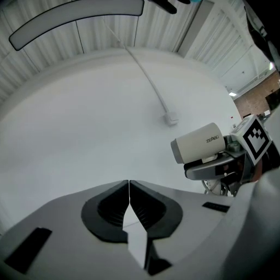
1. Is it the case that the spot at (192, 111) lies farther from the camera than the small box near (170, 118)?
yep
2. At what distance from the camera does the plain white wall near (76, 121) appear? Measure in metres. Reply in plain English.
From where the picture was taken, the plain white wall near (76, 121) is about 0.419 metres away.
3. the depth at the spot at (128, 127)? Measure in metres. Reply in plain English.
The spot at (128, 127) has a depth from the camera of 0.470 metres.
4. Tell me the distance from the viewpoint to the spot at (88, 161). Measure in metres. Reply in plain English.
The spot at (88, 161) lies at roughly 0.391 metres from the camera.
